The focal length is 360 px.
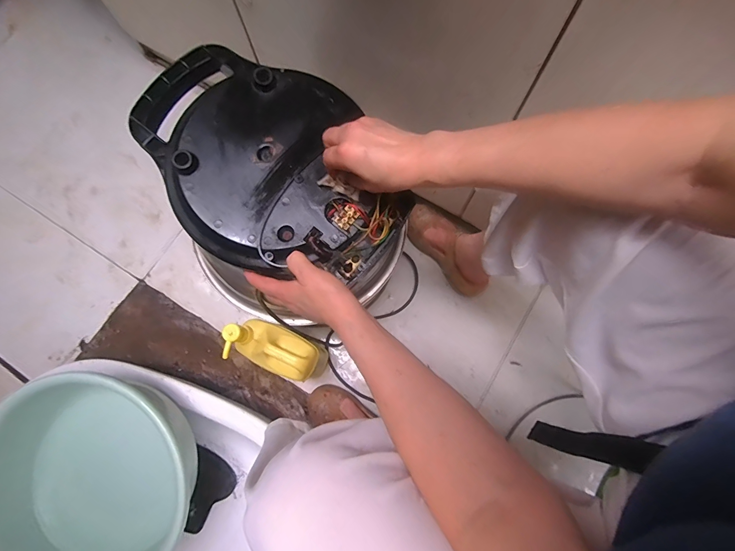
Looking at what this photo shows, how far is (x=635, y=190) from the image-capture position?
27.4cm

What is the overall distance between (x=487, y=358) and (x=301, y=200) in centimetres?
56.9

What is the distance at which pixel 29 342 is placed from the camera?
2.741 ft

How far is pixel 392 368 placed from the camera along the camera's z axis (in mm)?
354

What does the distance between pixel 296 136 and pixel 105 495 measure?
732mm

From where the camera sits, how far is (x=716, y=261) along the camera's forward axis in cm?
30.9

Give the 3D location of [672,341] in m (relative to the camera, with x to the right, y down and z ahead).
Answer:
(0.294, 0.064, 0.351)

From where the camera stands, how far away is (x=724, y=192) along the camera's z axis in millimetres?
235

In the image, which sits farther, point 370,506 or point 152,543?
point 152,543

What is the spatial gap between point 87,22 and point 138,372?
3.395ft

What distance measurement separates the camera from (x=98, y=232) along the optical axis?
88.8 cm

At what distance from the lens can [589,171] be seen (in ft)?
0.931

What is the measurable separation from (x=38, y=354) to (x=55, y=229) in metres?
0.304

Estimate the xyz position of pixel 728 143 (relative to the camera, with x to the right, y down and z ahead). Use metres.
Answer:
(0.222, -0.081, 0.224)

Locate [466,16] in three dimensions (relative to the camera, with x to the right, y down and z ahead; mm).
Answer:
(110, -287, 403)

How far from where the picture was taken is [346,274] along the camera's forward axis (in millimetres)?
461

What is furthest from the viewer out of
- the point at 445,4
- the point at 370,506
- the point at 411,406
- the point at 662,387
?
the point at 445,4

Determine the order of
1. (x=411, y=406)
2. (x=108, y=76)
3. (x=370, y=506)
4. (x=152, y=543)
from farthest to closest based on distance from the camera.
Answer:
1. (x=108, y=76)
2. (x=152, y=543)
3. (x=411, y=406)
4. (x=370, y=506)

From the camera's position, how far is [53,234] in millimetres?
892

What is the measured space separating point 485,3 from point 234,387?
80.0 cm

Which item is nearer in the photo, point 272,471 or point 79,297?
point 272,471

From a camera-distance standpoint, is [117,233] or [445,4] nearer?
[445,4]

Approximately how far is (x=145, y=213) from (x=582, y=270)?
0.936m
